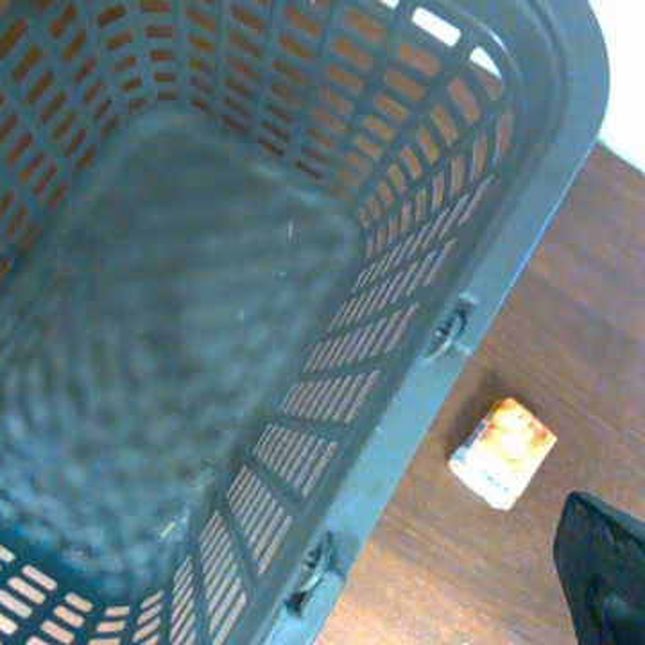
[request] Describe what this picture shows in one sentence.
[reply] A dark grey-blue plastic basket with slotted sides sits on a brown wooden surface, with a small white and orange item lying beside it and a dark object at the right edge.
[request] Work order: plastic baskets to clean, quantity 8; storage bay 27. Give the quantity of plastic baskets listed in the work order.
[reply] 8 baskets
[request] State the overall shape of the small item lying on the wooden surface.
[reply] Roughly rectangular
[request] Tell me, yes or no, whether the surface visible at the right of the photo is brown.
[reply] Yes, it is brown.
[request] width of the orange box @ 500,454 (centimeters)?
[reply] 7.8 cm
